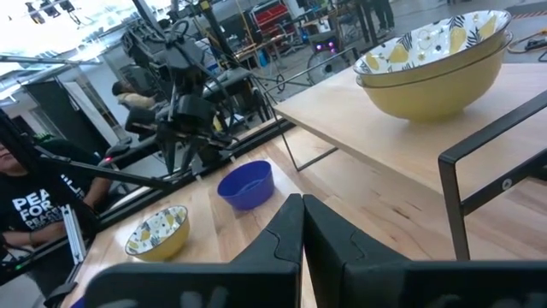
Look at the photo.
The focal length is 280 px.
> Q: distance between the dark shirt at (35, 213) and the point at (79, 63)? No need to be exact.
357 centimetres.
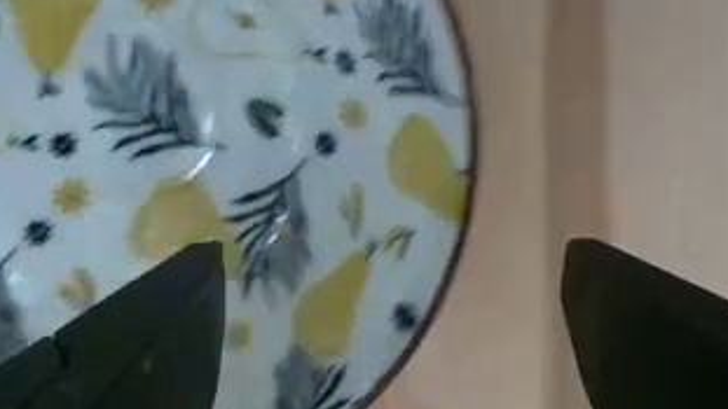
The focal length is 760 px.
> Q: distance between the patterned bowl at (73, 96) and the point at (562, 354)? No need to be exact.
13 centimetres.
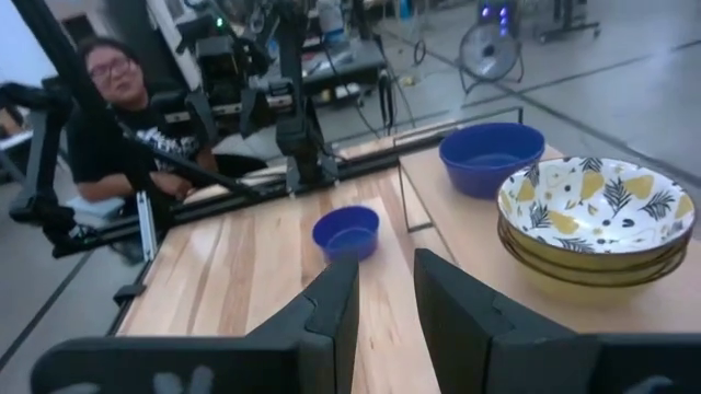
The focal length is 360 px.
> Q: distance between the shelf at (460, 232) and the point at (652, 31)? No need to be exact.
441 centimetres.
